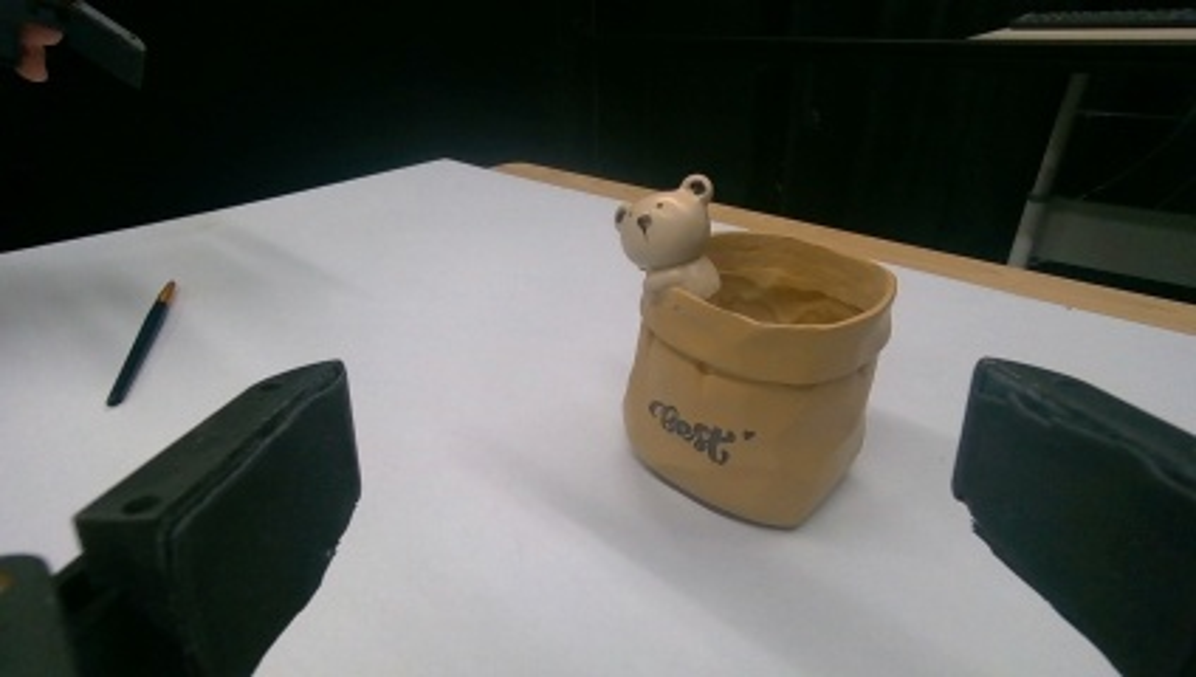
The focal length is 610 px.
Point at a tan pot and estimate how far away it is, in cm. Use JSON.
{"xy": [760, 379], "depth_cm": 17.4}
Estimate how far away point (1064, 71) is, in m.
0.847
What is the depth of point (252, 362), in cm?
30.6
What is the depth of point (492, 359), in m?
0.303
